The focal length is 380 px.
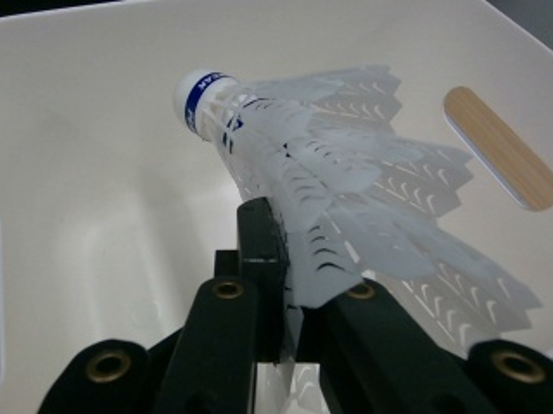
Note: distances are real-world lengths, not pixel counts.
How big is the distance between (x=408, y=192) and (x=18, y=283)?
0.540ft

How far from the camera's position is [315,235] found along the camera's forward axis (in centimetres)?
8.6

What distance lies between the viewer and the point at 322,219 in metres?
0.090

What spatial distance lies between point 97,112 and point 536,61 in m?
0.219

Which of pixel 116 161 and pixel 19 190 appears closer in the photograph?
pixel 19 190

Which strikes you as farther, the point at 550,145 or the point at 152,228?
the point at 152,228

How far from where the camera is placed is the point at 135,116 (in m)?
0.207

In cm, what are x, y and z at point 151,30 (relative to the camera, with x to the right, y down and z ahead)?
(-5.9, -8.3, 17.1)

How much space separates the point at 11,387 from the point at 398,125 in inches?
10.35

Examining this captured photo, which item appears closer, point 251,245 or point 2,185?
point 251,245

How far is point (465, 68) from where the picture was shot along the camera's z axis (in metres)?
0.221

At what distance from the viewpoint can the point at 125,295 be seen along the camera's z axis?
227mm

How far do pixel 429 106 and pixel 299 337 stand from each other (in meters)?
0.216

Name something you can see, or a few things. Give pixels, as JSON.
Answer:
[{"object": "shuttlecock", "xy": [322, 173]}]

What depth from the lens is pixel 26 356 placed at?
0.144 metres

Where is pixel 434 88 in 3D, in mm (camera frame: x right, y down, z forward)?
(97, -73, 241)

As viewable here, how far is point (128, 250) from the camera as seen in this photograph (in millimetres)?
244

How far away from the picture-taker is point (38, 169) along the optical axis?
0.189m
